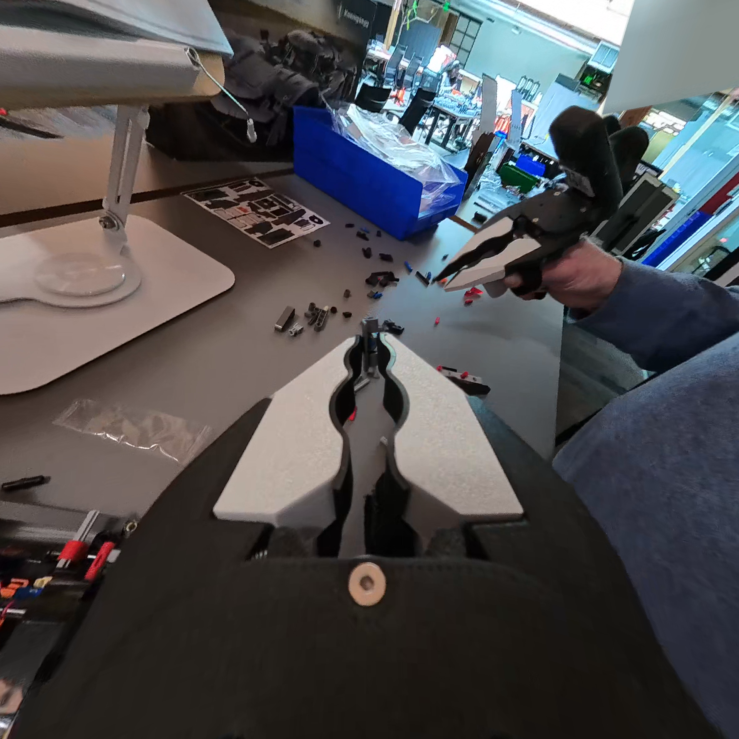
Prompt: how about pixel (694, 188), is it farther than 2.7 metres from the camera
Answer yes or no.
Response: Yes

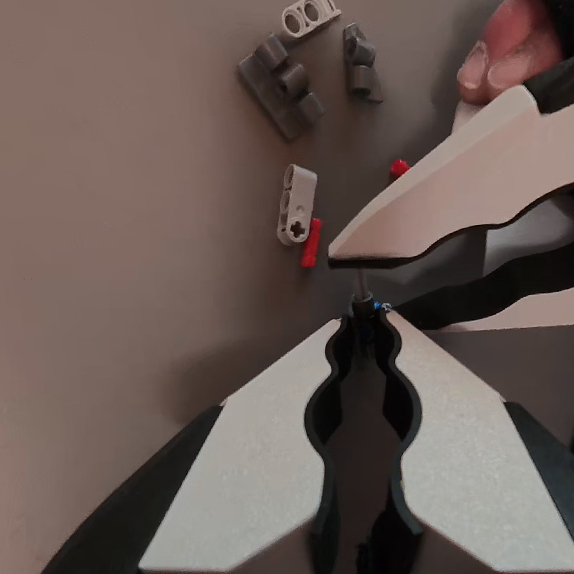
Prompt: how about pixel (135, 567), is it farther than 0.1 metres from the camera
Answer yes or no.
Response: No

